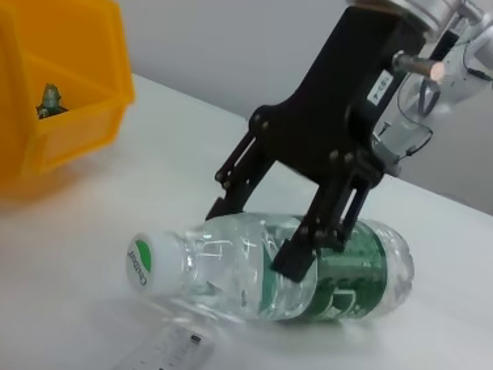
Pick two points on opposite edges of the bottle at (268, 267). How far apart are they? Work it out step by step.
Actual span: about 16.9 cm
Edge pixels: (127, 261), (413, 274)
Span in the image = sqrt((413 - 127)^2 + (274 - 261)^2) = 286 px
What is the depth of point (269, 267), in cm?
42.7
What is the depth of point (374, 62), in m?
0.41
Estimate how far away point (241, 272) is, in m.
0.42
